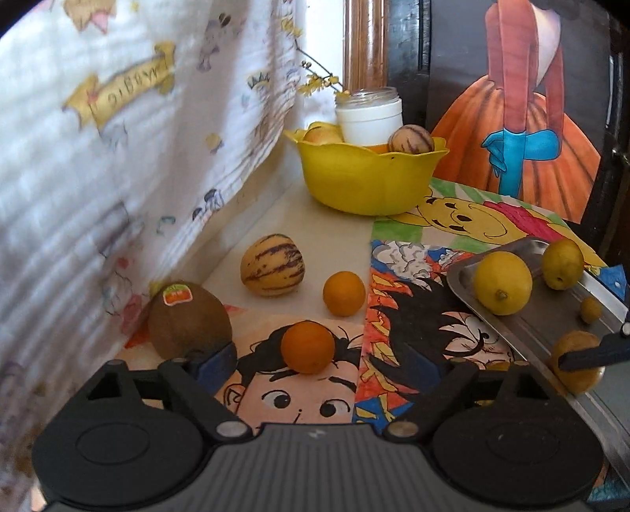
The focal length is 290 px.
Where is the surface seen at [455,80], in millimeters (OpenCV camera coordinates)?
(329, -462, 529)

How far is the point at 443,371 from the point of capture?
3.86 inches

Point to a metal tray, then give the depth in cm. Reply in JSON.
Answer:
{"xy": [523, 327], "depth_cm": 20.5}

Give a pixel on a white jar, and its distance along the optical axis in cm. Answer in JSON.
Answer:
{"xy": [370, 116], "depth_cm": 28.9}

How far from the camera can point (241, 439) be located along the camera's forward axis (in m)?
0.056

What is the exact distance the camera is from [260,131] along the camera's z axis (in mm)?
250

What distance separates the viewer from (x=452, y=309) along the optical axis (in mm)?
229

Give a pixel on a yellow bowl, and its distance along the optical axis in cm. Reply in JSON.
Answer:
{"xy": [366, 177], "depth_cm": 30.4}

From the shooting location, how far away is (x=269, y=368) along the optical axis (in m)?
0.182

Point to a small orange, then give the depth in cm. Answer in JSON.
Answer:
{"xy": [308, 346], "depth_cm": 17.1}

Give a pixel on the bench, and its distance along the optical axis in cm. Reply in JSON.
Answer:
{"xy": [334, 236], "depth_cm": 32.1}

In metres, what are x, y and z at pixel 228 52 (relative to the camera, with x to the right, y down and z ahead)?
(-0.074, -0.184, 0.183)

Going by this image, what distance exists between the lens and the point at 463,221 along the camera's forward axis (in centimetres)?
37.6

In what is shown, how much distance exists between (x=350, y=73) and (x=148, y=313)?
46.4 cm

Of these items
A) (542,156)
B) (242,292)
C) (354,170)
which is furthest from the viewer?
(542,156)

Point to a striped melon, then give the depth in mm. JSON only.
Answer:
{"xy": [272, 264], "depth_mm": 214}

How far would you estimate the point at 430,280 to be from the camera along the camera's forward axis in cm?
26.2

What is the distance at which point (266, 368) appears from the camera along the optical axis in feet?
0.596

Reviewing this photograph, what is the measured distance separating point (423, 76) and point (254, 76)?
53.7 cm

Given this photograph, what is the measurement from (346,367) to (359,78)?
448mm

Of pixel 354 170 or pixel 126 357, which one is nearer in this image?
pixel 126 357

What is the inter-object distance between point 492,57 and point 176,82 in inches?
29.20

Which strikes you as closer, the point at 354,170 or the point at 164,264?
the point at 164,264
